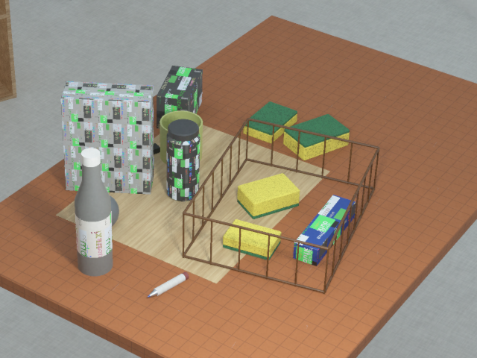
- est. distance the spot at pixel (109, 203) to the box near (323, 230): 1.3 feet
- the box near (323, 230) camera range: 7.1 feet
- depth of the sponge near (267, 195): 7.4 feet
- viewer distance to the spot at pixel (215, 94): 8.6 feet
- the spot at pixel (294, 139) z distance from camera: 7.9 feet
